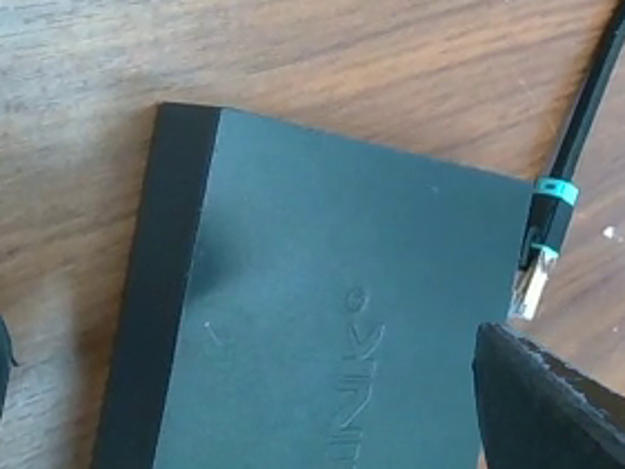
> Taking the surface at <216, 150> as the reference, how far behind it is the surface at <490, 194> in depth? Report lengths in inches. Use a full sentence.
The additional distance from the camera to the surface at <490, 194>, beyond the surface at <216, 150>, is 2.0 inches.
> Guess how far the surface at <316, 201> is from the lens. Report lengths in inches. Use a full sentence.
The surface at <316, 201> has a depth from the camera of 7.3 inches.
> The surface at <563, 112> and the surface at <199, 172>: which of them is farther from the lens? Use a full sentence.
Comparing the surface at <563, 112> with the surface at <199, 172>, the object at greater depth is the surface at <563, 112>.
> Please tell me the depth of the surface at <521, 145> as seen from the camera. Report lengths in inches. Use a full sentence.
The surface at <521, 145> has a depth from the camera of 10.3 inches.
